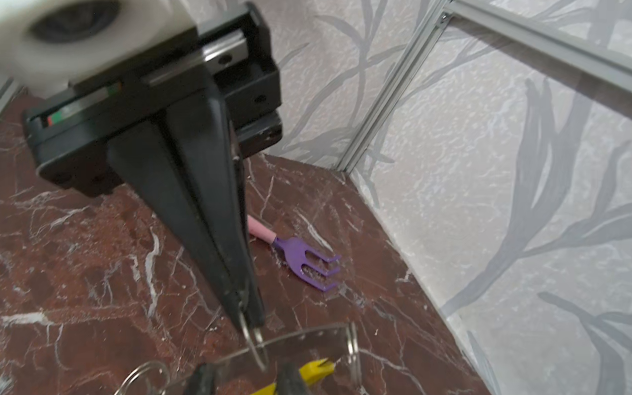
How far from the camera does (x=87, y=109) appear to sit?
0.354ft

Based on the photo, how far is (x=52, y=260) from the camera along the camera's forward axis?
0.32m

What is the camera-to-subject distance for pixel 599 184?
1.756 ft

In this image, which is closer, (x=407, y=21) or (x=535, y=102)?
(x=535, y=102)

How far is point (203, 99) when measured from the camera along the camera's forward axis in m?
0.11

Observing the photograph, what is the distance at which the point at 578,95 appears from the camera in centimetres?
56.6

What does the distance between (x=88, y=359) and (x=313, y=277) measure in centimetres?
32.0

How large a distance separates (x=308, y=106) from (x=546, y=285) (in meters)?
0.51

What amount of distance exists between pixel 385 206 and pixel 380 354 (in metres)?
0.38

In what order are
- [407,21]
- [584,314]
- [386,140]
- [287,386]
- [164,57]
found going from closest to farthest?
[287,386]
[164,57]
[584,314]
[407,21]
[386,140]

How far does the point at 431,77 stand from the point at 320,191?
1.044 feet

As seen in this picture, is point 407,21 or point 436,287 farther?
point 407,21

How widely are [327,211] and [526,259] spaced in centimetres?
30.9

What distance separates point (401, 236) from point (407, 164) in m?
0.14

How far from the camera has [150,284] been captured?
36.8cm

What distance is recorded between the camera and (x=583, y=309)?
0.53 metres

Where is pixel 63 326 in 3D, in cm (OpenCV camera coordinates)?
(-24.2, 11.8, 28.6)

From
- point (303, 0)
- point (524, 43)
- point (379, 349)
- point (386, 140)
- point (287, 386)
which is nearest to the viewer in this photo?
point (287, 386)

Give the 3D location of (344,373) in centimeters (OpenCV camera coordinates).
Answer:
(2.9, 19.9, 43.4)

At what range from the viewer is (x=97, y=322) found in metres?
0.31

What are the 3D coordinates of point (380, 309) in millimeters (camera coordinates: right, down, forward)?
(91, 160, 556)

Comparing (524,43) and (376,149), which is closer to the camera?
(524,43)

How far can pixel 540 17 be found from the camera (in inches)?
24.30
